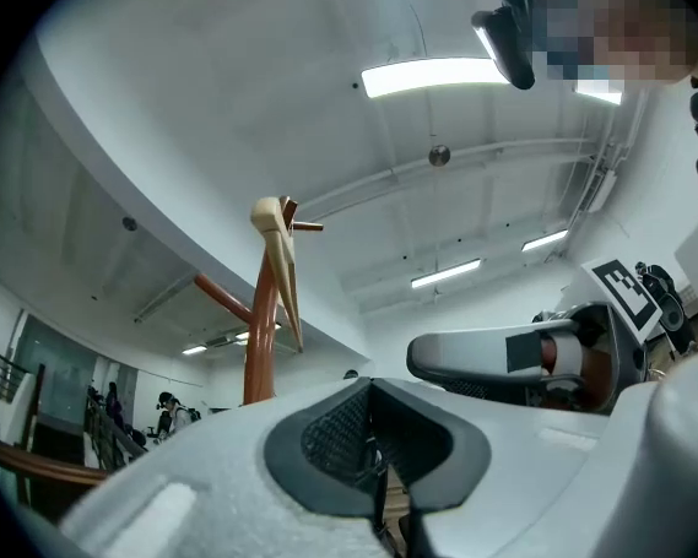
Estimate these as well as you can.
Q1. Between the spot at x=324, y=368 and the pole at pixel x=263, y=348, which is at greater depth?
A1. The spot at x=324, y=368

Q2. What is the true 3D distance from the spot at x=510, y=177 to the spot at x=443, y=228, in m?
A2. 1.34 metres

